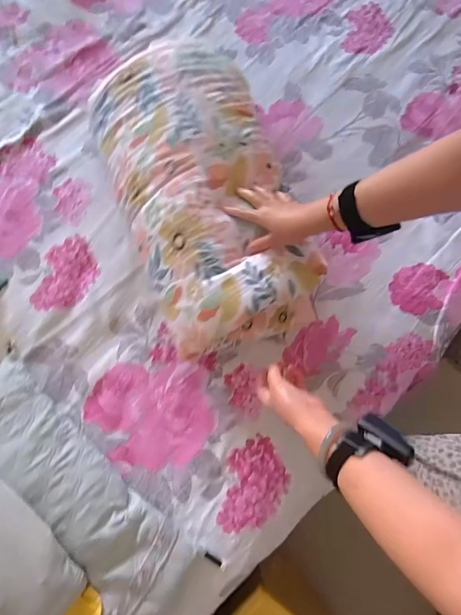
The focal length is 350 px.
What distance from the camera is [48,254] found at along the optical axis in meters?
0.752

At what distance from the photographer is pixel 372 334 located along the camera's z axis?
727mm

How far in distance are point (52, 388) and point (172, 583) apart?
0.401m

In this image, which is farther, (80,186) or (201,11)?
(201,11)

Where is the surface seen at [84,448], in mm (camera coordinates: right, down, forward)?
(-257, 248, 624)

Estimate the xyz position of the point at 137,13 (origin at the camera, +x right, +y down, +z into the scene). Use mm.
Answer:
(-239, -755, 911)

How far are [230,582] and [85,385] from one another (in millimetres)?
435

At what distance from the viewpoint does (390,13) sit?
975 millimetres

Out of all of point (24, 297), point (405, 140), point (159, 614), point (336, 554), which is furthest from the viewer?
point (336, 554)

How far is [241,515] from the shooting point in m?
0.623

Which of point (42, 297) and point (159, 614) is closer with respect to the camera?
point (159, 614)

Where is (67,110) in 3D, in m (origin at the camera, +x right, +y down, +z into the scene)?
(-0.386, -0.465, 0.837)

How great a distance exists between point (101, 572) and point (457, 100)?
125.8 centimetres

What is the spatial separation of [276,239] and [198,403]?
0.346 meters

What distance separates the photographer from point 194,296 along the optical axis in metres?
0.585

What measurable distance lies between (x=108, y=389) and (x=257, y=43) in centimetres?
91.7

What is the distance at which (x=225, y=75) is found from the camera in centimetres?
67.5

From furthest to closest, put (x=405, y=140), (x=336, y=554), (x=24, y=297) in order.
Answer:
(x=336, y=554), (x=405, y=140), (x=24, y=297)

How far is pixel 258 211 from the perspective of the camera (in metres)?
0.586

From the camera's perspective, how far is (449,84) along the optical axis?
2.961ft

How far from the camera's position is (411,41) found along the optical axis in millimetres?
952

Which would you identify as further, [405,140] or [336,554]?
[336,554]

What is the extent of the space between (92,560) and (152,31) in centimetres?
113.8
